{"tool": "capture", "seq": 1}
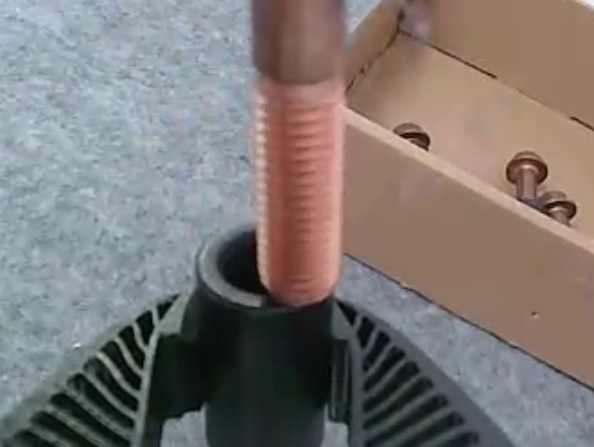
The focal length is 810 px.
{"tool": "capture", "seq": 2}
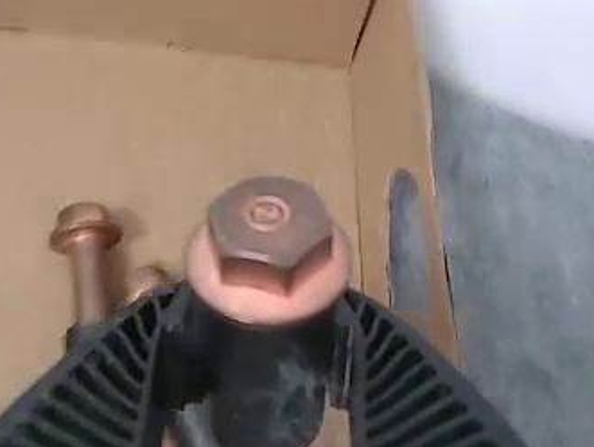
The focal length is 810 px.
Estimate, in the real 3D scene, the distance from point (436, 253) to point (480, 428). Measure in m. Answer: 0.108
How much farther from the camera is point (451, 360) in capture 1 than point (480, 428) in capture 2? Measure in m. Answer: 0.240
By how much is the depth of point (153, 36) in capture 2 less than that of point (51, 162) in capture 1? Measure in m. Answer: 0.054
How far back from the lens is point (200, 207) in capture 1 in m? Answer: 0.348
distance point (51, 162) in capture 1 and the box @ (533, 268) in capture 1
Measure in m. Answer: 0.201
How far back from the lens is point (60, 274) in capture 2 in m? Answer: 0.248
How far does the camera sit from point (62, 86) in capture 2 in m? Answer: 0.278
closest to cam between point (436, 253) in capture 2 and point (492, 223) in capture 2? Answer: point (436, 253) in capture 2
